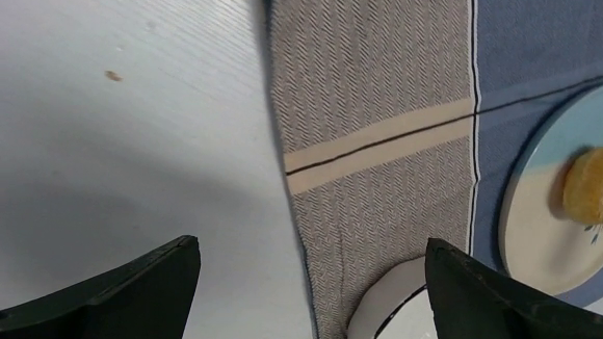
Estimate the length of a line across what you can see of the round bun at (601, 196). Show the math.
Physical size ≈ 6.2 cm
Endpoints: (601, 148), (601, 223)
Apparent size = 223 - 148 = 75 px
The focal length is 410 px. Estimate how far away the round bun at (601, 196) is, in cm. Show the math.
Depth = focal length * physical size / apparent size = 410 * 6.2 / 75 = 33.9 cm
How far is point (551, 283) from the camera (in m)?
0.409
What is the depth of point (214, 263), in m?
0.250
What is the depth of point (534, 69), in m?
0.304
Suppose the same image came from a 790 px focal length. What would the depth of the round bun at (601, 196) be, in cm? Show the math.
Depth = focal length * physical size / apparent size = 790 * 6.2 / 75 = 65.3 cm
